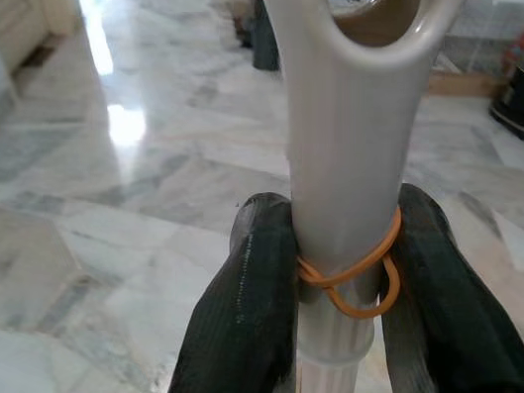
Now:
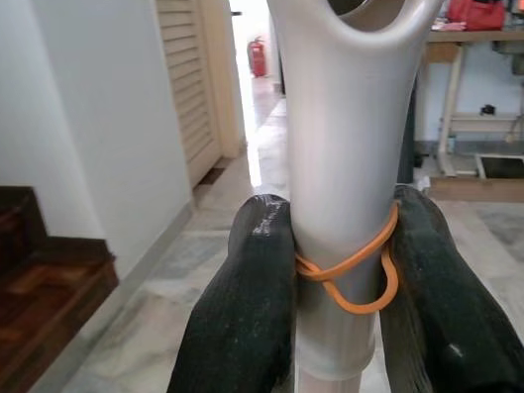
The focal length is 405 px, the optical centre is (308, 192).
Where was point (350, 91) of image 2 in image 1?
moved
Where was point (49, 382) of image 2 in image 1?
out of view
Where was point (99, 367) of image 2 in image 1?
out of view
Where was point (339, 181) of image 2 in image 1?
moved
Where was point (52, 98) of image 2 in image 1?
out of view
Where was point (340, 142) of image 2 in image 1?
moved
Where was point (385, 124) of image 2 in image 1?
moved
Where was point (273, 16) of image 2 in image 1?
moved
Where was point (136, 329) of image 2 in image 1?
out of view
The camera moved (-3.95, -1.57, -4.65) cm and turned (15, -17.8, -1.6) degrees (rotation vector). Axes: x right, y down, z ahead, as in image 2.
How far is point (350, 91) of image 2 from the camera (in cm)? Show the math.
Match in image 1: it moved, so can't triangulate
Estimated depth ≈ 6.3 cm
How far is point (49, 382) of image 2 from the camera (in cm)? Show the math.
Match in image 1: out of view, so can't triangulate
Estimated depth ≈ 92.5 cm
